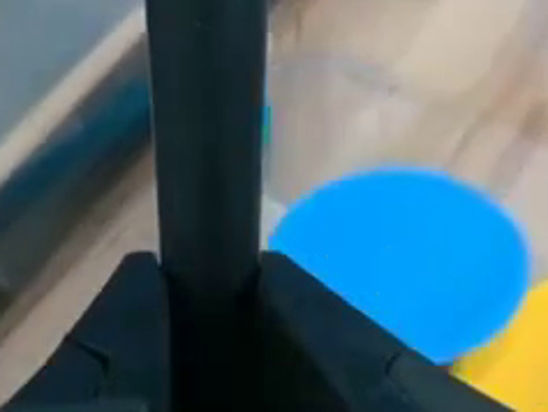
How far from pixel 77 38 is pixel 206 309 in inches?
57.30

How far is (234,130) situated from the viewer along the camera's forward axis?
0.284ft

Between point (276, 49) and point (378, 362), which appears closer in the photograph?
point (378, 362)

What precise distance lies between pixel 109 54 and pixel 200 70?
0.589ft

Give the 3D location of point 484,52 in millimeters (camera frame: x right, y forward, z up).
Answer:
(69, 261, 52)

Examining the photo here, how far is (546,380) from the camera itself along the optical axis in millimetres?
158

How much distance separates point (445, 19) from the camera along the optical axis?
0.884 feet

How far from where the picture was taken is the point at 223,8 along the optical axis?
0.255ft

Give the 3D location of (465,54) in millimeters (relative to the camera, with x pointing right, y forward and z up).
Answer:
(63, 261, 51)

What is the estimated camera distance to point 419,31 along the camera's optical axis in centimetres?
26.8

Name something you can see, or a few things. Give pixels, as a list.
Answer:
- blue spoon [401,258]

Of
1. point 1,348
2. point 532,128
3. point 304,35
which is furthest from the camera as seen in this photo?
point 304,35

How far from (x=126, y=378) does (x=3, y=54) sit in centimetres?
151.2

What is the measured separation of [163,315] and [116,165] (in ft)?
0.534

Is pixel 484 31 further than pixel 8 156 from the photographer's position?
Yes

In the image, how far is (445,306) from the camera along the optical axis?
0.559ft

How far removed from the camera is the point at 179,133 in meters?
0.086

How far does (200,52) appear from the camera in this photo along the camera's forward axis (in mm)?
80
